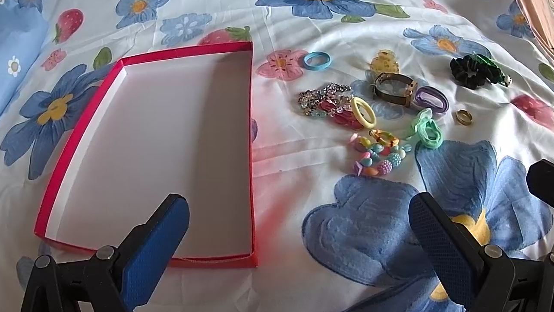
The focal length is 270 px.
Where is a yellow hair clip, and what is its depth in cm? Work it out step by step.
Location: (383, 62)
Edge pixels: (370, 62), (397, 61)
Apparent size = √((397 − 370)² + (62 − 61)²) = 27 px
Physical size ≈ 3.8 cm
Distance = focal length × physical size ÷ apparent size = 270 × 3.8 ÷ 27 = 38.0 cm
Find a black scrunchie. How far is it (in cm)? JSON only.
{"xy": [468, 71], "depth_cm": 34.6}
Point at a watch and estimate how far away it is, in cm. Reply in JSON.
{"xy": [395, 88], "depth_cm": 34.0}
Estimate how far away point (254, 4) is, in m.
0.550
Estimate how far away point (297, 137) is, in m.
0.263
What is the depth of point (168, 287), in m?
0.147
